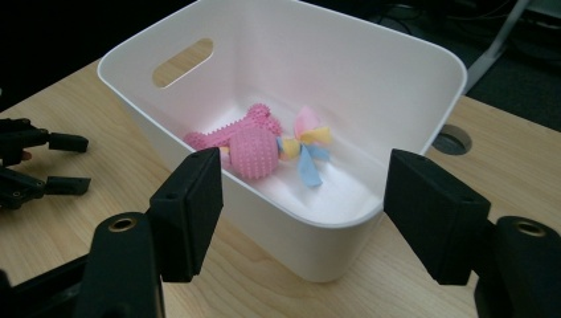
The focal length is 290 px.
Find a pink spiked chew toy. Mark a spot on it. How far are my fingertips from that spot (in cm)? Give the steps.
Where the fingertips would meet: at (302, 175), depth: about 11.2 cm
Pink spiked chew toy: at (254, 149), depth: about 30.0 cm
Forward = object depth - fingertip depth = 30.0 - 11.2 = 18.8 cm
Right of the fingertips: about -3.5 cm
Down from the fingertips: about -1.7 cm
Distance = sqrt(forward^2 + right^2 + down^2) = sqrt(18.8^2 + (-3.5)^2 + (-1.7)^2) = 19.2 cm
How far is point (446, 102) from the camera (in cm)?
21.1
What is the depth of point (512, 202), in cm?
29.3
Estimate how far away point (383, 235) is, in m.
0.283
